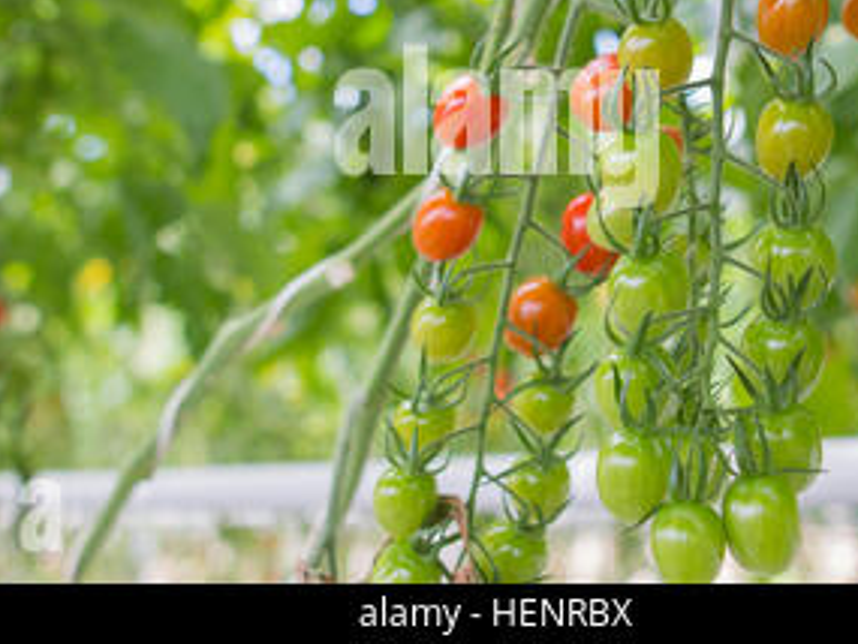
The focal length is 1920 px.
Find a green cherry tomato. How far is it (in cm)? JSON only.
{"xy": [763, 522], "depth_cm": 57.8}
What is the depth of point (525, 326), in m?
0.72
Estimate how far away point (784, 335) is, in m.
0.61
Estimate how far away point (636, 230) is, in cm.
62.4
